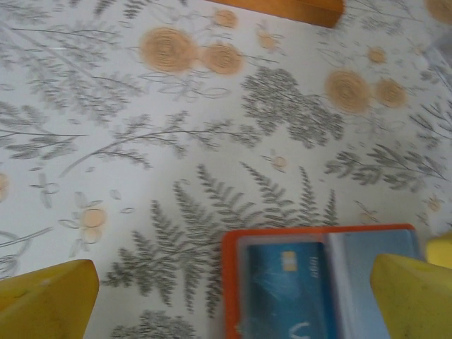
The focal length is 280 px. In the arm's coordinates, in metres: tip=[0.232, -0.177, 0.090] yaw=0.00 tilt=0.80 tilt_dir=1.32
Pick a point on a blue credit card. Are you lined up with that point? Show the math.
Blue credit card: at (287, 300)
Where the gripper would land if lowered straight down: (202, 266)
Offset right in the picture ≈ 0.046 m
Offset up in the picture ≈ -0.019 m
Picture right, in the arm's axes = (cos(yaw), sin(yaw)) = (cos(0.00), sin(0.00)) = (1.000, 0.000)
Picture up, in the arm's axes = (-sin(yaw), cos(yaw)) = (0.000, 1.000)
Move = offset right · picture right + offset up · picture up = 0.046 · (1.000, 0.000) + (-0.019) · (0.000, 1.000) = (0.046, -0.019) m
New position = tip + move = (0.232, -0.177) + (0.046, -0.019) = (0.278, -0.196) m
Distance to move = √(0.046² + (-0.019)²) = 0.050 m
Lined up (within 0.02 m)? 0.050 ≥ 0.02, so no
